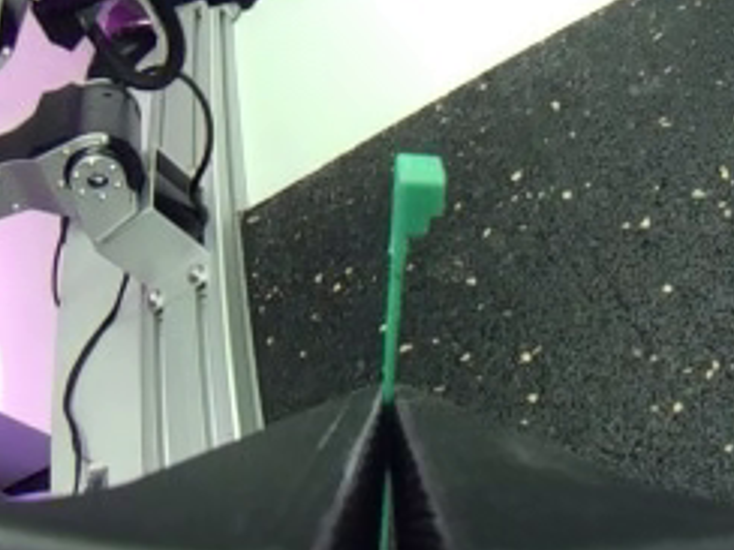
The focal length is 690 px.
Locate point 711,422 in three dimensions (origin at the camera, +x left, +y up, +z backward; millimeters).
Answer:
(-148, -66, -265)

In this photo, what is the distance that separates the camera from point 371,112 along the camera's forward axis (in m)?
0.499

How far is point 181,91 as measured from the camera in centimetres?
59.8

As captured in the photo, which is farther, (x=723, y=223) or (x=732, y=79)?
(x=732, y=79)

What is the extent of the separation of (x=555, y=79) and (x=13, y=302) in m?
1.639

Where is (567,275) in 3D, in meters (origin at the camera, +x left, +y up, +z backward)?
(-0.102, -0.001, -0.339)

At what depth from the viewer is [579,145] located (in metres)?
0.371

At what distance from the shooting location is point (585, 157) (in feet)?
1.200

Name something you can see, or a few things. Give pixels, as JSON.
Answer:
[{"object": "tie", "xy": [416, 196]}]

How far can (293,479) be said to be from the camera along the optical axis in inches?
2.51

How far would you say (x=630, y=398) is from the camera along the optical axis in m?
0.292

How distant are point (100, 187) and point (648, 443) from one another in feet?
1.100

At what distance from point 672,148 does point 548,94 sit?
93 millimetres

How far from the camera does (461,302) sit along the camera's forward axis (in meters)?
0.366

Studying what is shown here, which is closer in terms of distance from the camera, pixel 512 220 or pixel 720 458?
pixel 720 458

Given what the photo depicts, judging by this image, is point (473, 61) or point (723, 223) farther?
point (473, 61)

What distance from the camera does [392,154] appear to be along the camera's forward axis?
0.447m

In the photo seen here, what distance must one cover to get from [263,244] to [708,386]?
0.306 meters
